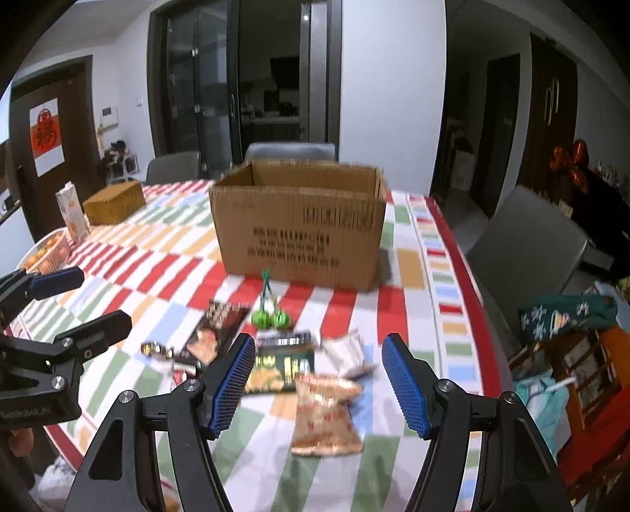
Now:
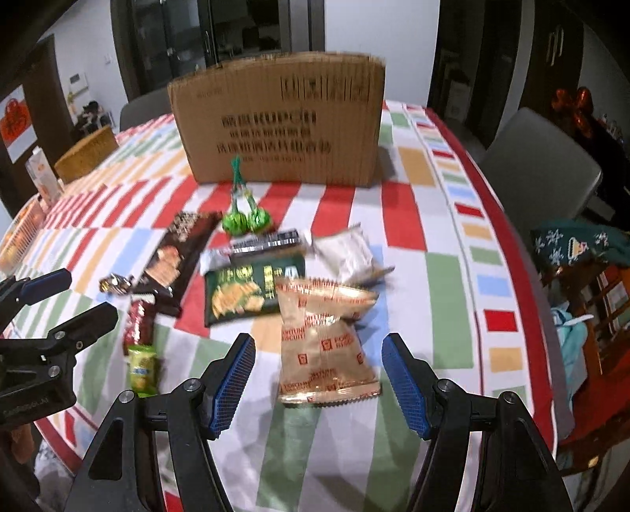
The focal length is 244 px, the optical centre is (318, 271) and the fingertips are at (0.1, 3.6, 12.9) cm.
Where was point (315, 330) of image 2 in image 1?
[320, 408]
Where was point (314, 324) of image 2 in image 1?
[320, 404]
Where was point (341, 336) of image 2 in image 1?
[337, 412]
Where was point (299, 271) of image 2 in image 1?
[310, 364]
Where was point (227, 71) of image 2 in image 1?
[260, 192]
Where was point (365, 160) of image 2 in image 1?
[366, 272]
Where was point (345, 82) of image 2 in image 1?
[354, 214]
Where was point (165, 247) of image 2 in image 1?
[204, 330]
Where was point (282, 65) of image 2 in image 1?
[305, 196]
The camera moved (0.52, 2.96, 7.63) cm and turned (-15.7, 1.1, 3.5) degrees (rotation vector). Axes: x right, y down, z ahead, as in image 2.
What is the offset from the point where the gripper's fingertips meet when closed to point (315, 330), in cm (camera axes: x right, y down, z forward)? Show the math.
Match in image 1: (320, 408)
Lens distortion: too large to triangulate
Depth by eye ~ 13.9 cm
Right of the camera = (x - centre x) * depth / focal length = (315 - 318) * 13.9 / 244 = -0.2 cm
Down from the camera = (y - centre y) * depth / focal length = (330 - 271) * 13.9 / 244 = 3.4 cm
From the fingertips = (right, down, depth) - fingertips = (-0.2, 3.4, 13.9) - (0.1, 3.6, 12.9) = (-0.3, -0.2, 1.0) cm
Would closing now pinch that exact spot? maybe
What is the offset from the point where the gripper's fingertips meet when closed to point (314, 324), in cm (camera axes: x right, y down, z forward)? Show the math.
Match in image 1: (320, 404)
Lens distortion: too large to triangulate
Depth by eye ~ 14.0 cm
Right of the camera = (x - centre x) * depth / focal length = (314 - 318) * 14.0 / 244 = -0.2 cm
Down from the camera = (y - centre y) * depth / focal length = (324 - 271) * 14.0 / 244 = 3.0 cm
From the fingertips = (right, down, depth) - fingertips = (-0.2, 3.0, 14.0) - (0.1, 3.6, 12.9) = (-0.3, -0.6, 1.1) cm
Would closing now pinch that exact spot? maybe
